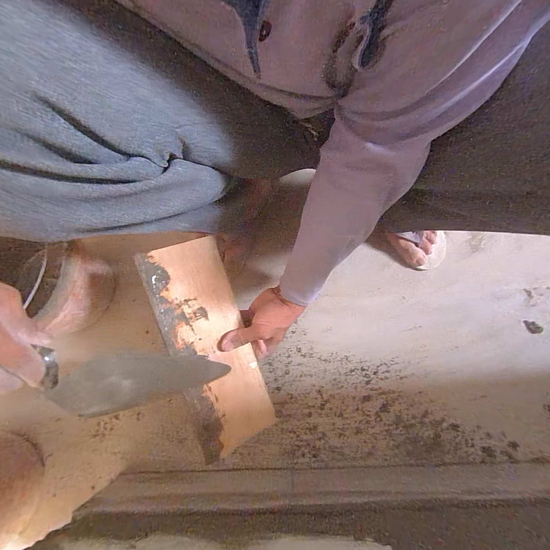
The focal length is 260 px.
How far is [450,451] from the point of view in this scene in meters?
0.413

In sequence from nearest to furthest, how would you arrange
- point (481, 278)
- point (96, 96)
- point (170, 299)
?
point (96, 96) → point (170, 299) → point (481, 278)

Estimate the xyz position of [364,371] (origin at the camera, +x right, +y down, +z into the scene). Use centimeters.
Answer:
(15.4, 16.7, 44.5)

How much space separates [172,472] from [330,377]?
0.935ft

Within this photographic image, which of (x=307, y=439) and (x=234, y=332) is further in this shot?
(x=307, y=439)

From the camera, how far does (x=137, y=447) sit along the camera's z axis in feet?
1.367

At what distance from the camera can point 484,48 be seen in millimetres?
155

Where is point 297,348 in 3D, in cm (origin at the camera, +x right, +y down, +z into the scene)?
(3.9, 13.0, 45.8)

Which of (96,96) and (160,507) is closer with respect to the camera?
(96,96)

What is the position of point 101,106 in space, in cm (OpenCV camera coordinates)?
(-9.2, -8.9, 14.0)

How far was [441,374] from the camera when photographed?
445 mm

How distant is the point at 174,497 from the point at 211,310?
0.280 metres

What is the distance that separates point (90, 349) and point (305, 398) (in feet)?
1.274

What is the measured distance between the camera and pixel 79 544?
0.828 ft

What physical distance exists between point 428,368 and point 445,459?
13.8 cm

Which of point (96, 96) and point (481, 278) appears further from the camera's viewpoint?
point (481, 278)

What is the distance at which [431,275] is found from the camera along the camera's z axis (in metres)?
0.483

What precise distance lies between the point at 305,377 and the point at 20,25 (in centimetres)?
46.6

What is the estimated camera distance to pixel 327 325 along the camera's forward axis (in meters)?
0.468

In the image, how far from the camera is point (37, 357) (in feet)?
0.789

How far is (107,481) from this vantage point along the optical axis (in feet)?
1.323

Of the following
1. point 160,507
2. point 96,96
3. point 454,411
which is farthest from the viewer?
point 454,411

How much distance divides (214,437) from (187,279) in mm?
206
